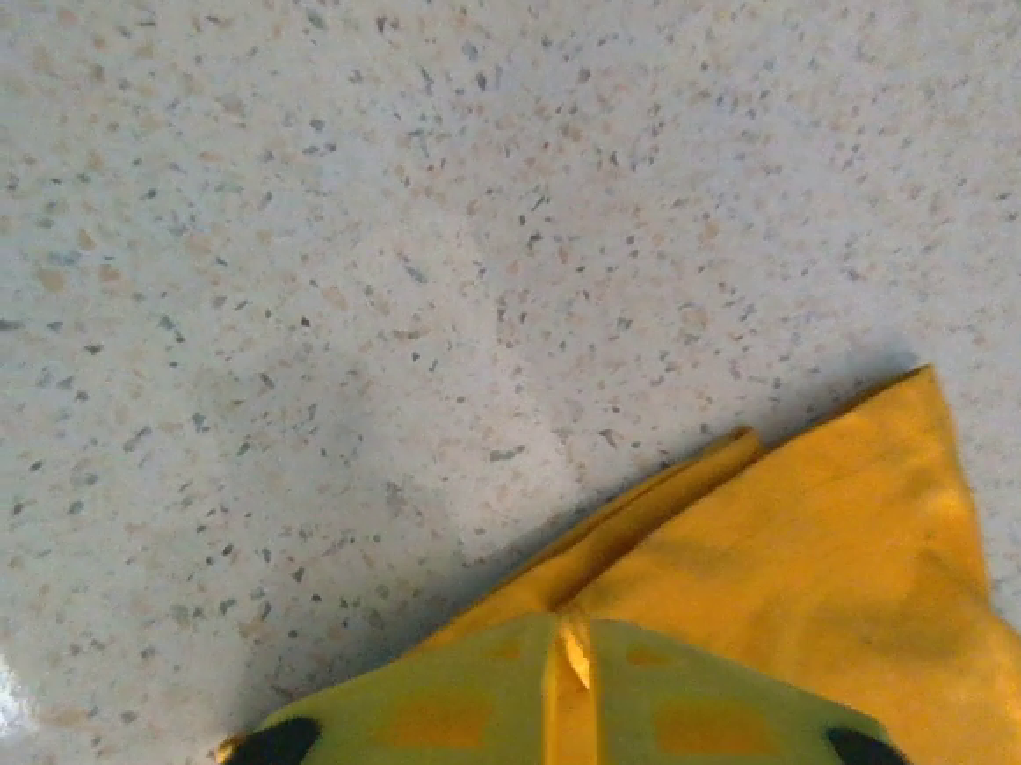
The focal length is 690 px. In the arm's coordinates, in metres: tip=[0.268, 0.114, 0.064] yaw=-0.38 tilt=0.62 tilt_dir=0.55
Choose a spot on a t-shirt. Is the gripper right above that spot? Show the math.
T-shirt: at (844, 546)
Spot straight below the gripper: (470, 570)
Error right in the image ≈ 0.088 m
Error up in the image ≈ 0.002 m
Image right, in the arm's axes = (cos(yaw), sin(yaw)) = (cos(-0.38), sin(-0.38)) = (0.929, -0.371)
Image up, in the arm's axes = (-sin(yaw), cos(yaw)) = (0.371, 0.929)
Move = error right × image right + error up × image up = 0.088 × (0.929, -0.371) + 0.002 × (0.371, 0.929) = (0.082, -0.031) m
New position = tip + move = (0.268, 0.114) + (0.082, -0.031) = (0.350, 0.083) m
Length of the move = √(0.082² + (-0.031)²) = 0.088 m
Lined up (within 0.02 m)? 0.088 ≥ 0.02, so no
